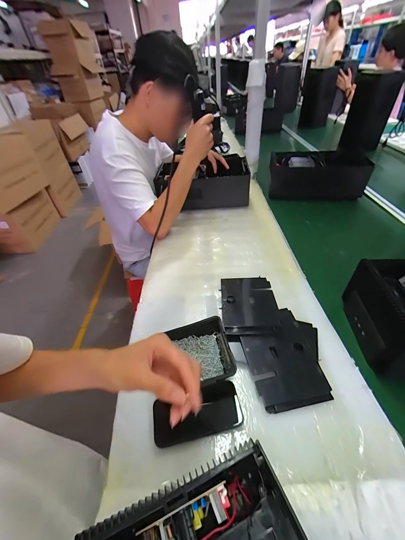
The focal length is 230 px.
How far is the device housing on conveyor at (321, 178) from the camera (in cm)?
96.0
